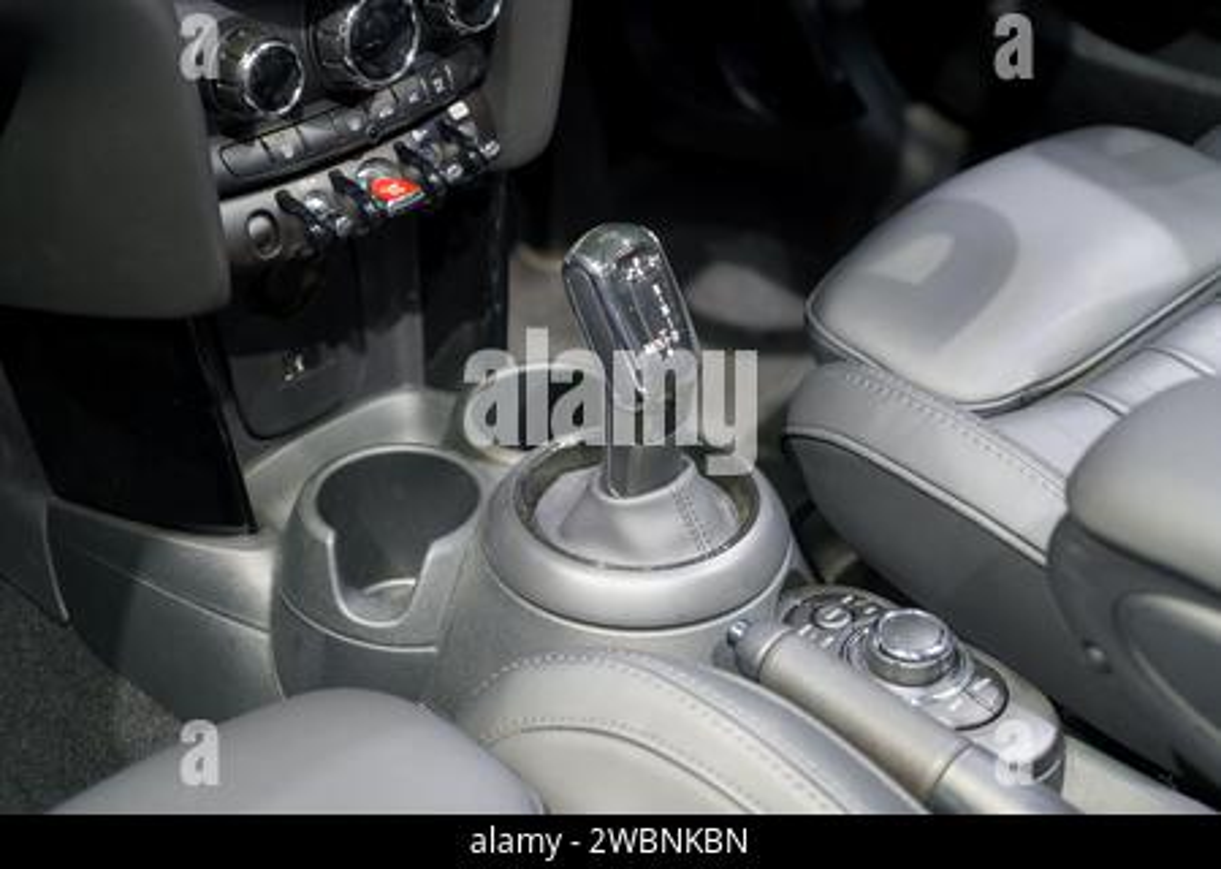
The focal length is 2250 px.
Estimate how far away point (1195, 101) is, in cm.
144.4
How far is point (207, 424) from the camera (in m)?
1.114
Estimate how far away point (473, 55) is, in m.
1.111
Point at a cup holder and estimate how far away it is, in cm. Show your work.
Pixel: (375, 536)
Edges: (299, 609), (457, 460)
Size in pixels = sqrt((457 - 299)^2 + (609 - 460)^2) = 217 px
True size: about 11.2 cm
Distance from the camera = focal length * true size / size in pixels = 2250 * 11.2 / 217 = 116.1 cm
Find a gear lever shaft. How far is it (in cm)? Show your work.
Pixel: (636, 351)
Edges: (617, 224), (655, 490)
Size in pixels = sqrt((655 - 617)^2 + (490 - 224)^2) = 269 px
True size: about 11.6 cm
Distance from the camera = focal length * true size / size in pixels = 2250 * 11.6 / 269 = 97.0 cm
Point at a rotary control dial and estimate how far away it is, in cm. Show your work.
Pixel: (910, 647)
Edges: (866, 644), (956, 653)
Size in pixels = sqrt((956 - 866)^2 + (653 - 644)^2) = 90 px
True size: about 3.9 cm
Distance from the camera = focal length * true size / size in pixels = 2250 * 3.9 / 90 = 97.5 cm
